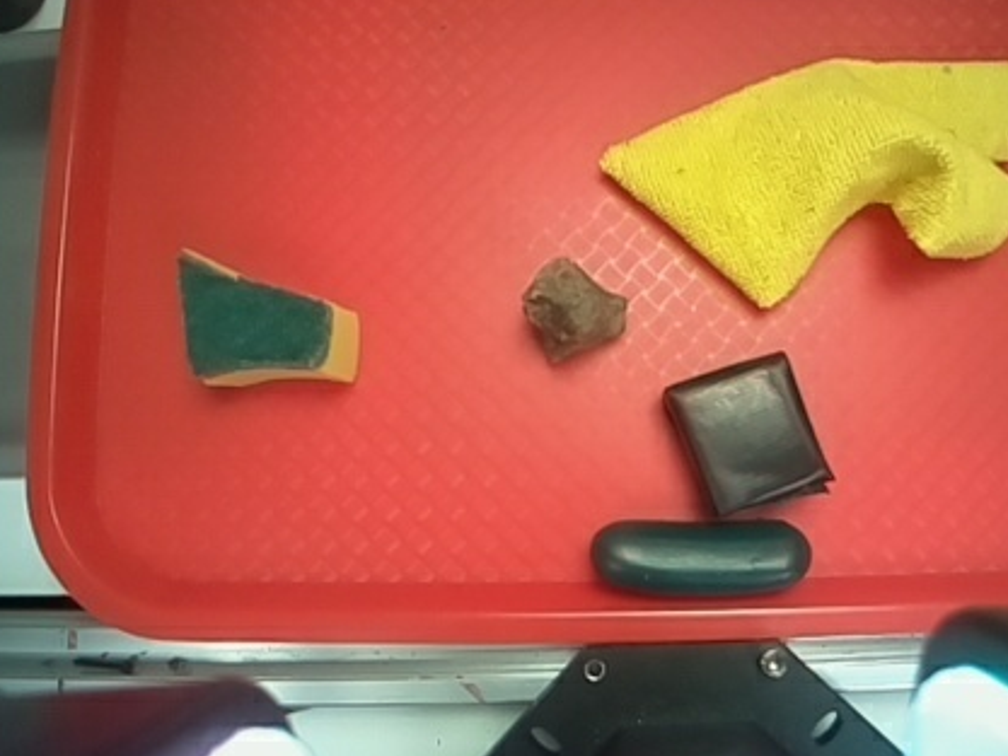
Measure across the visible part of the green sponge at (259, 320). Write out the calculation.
Actual size ≈ 5.5 cm
Edge pixels: (184, 320), (356, 320)
Size in the image = 356 - 184 = 172 px
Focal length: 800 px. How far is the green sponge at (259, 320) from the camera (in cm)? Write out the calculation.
Depth = focal length · actual size / size in the image = 800 · 5.5 / 172 = 25.6 cm
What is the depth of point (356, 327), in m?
0.277
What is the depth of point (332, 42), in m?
0.291
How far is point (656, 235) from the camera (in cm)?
28.6
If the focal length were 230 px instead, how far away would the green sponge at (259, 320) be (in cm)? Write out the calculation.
Depth = focal length · actual size / size in the image = 230 · 5.5 / 172 = 7.4 cm
